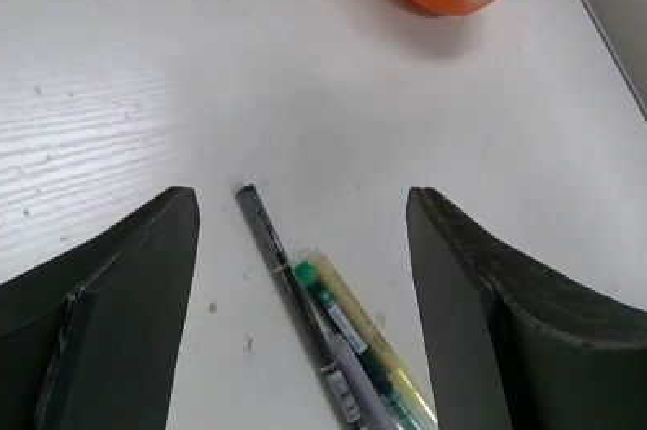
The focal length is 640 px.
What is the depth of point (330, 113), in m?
0.42
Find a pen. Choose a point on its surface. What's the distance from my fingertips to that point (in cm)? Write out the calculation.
Where the fingertips would meet: pixel (300, 199), depth ≈ 14.9 cm
Pen: pixel (268, 241), depth ≈ 34.4 cm
Forward = object depth - fingertip depth = 34.4 - 14.9 = 19.5 cm
Right of the fingertips ≈ -2.5 cm
Down from the fingertips ≈ 4.4 cm
Distance = √(forward² + right² + down²) = √(19.5² + (-2.5)² + 4.4²) = 20.1 cm
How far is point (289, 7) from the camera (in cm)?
43.7
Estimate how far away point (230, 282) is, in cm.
32.8
